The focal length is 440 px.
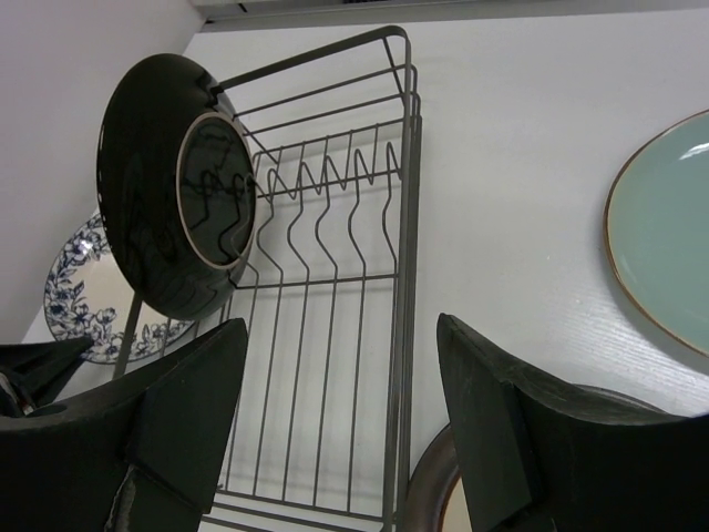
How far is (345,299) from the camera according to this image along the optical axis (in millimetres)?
423

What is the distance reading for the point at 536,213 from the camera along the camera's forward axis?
0.373 meters

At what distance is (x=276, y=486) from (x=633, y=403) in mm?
291

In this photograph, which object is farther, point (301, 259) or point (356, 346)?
point (301, 259)

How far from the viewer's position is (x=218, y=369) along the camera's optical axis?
0.117m

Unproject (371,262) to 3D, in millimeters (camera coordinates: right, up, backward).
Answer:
(15, 7, -425)

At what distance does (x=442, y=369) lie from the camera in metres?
0.142

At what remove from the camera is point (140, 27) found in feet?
2.293

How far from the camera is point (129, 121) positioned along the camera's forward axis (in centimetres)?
30.0

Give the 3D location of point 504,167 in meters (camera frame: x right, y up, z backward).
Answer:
(0.136, 0.093, -0.401)

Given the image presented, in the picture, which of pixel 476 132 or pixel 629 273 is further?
pixel 476 132

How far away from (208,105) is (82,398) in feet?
1.128

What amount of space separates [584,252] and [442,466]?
0.198 m

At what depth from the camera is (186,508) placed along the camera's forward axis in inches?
3.76

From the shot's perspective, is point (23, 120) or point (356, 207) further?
point (23, 120)

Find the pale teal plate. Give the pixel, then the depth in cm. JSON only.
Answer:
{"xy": [665, 234], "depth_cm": 32.0}

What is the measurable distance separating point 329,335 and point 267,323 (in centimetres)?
7.7

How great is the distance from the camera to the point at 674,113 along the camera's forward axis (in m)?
0.354
